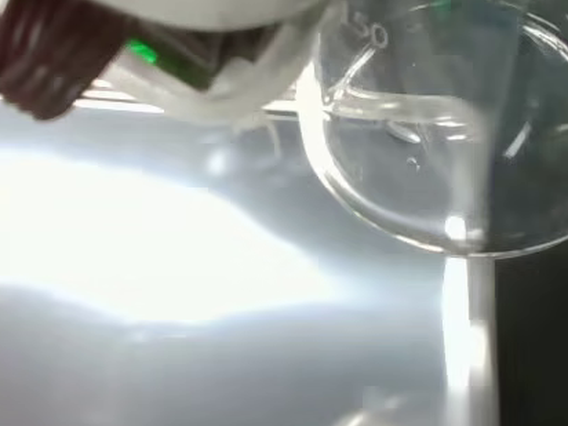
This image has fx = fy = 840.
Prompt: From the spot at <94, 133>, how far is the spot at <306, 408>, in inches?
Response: 6.5 inches.

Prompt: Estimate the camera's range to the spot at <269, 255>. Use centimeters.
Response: 32.6 centimeters.

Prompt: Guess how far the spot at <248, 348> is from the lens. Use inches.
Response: 11.8 inches.

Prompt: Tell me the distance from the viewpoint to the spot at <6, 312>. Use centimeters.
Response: 31.5 centimeters.

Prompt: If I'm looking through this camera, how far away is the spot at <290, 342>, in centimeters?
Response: 30.0 centimeters.

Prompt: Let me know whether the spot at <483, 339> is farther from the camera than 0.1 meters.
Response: Yep.

